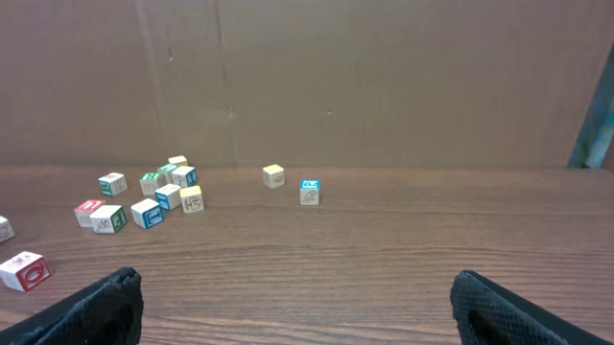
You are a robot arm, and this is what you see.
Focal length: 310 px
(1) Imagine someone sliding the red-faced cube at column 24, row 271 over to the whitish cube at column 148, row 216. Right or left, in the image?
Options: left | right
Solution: right
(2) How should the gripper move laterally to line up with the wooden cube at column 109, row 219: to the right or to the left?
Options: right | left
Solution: left
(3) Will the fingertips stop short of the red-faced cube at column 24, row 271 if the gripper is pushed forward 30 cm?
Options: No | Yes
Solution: No
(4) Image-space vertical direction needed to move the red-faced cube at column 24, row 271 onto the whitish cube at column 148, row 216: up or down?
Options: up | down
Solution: up
